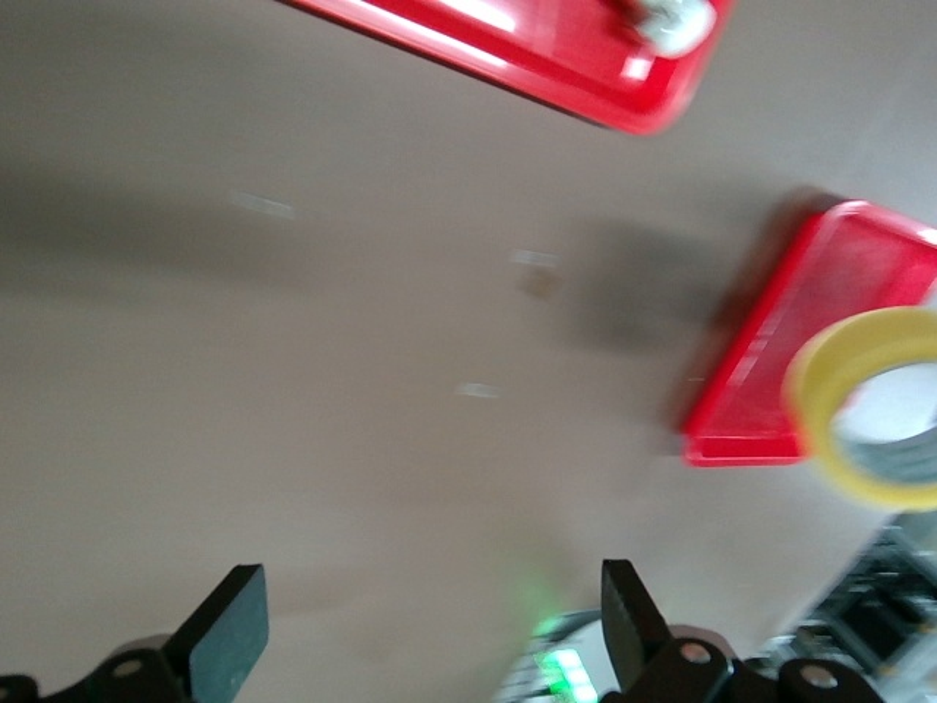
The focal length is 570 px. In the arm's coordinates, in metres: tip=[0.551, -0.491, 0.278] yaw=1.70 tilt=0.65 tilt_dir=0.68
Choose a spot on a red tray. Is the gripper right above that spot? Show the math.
Red tray: pixel (567, 54)
Where the gripper would land: (294, 220)
Gap right in the picture ≈ 0.198 m
Gap up in the picture ≈ 0.086 m
Picture right, in the arm's axes = (cos(yaw), sin(yaw)) = (cos(1.70), sin(1.70)) = (-0.129, 0.992)
Picture up, in the arm's axes = (-sin(yaw), cos(yaw)) = (-0.992, -0.129)
Move = gap right × picture right + gap up × picture up = 0.198 × (-0.129, 0.992) + 0.086 × (-0.992, -0.129) = (-0.111, 0.185) m
New position = tip + move = (0.551, -0.491) + (-0.111, 0.185) = (0.440, -0.306) m
Length of the move = √((-0.111)² + 0.185²) = 0.216 m
Lined up (within 0.02 m)? 0.216 ≥ 0.02, so no
